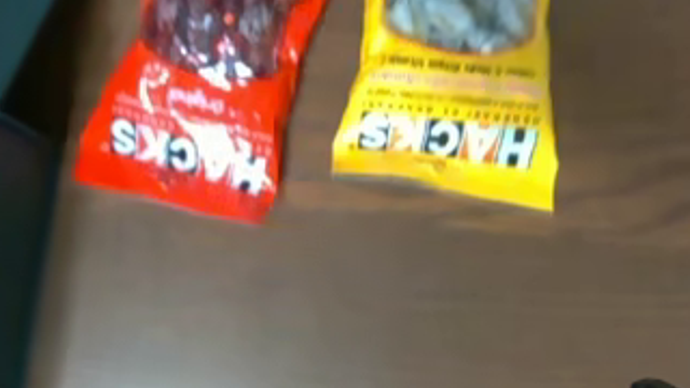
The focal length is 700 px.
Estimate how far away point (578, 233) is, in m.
0.364
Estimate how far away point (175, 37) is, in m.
0.372
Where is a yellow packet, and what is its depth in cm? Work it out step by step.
Position in the image: (449, 111)
Edges: (365, 36), (547, 56)
Size in pixels = √((547 - 365)² + (56 - 36)²) = 183 px
Real size ≈ 9.3 cm
Distance = focal length · real size / size in pixels = 700 · 9.3 / 183 = 35.6 cm
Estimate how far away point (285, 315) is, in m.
0.373
